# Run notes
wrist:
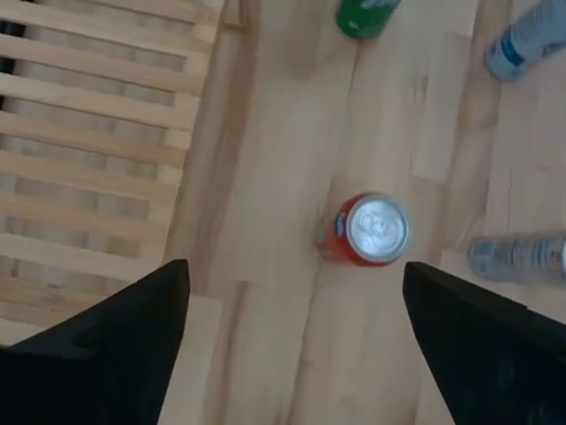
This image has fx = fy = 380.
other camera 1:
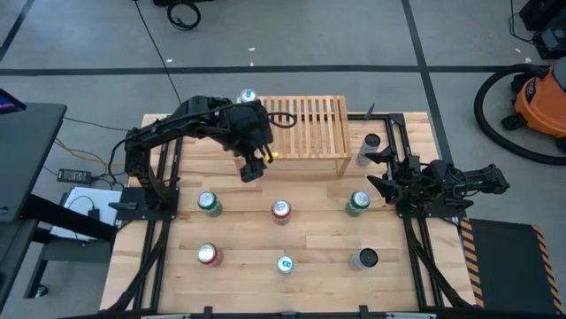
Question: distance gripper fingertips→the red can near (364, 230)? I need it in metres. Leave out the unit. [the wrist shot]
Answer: 0.212

